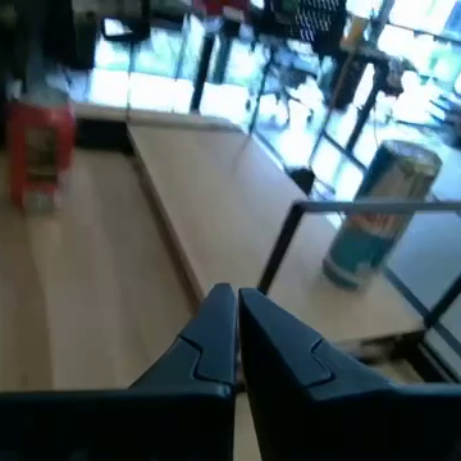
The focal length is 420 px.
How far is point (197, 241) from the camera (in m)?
0.400
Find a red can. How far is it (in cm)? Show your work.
Pixel: (40, 121)
Opposite edges: (9, 153), (72, 153)
Size in pixels = 72 − 9 = 63 px
Actual size ≈ 5.9 cm
Depth = focal length × actual size ÷ size in pixels = 420 × 5.9 ÷ 63 = 39.3 cm
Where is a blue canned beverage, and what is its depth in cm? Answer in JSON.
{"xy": [405, 167], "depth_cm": 32.0}
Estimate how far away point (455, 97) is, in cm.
413.0
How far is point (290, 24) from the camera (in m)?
2.130
